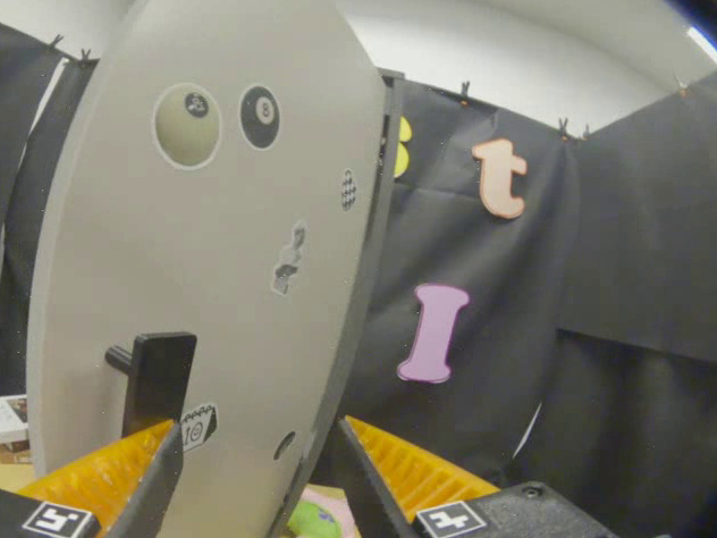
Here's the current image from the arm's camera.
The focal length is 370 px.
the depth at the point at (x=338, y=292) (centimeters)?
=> Around 39.4 cm.
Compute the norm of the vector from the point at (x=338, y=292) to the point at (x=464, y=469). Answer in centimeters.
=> Around 101.4 cm.
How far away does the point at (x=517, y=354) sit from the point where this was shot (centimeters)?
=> Around 99.6 cm.
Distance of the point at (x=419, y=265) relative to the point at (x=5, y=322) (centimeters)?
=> Around 129.2 cm.
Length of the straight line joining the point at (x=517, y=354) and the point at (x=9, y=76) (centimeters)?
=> Around 183.9 cm.
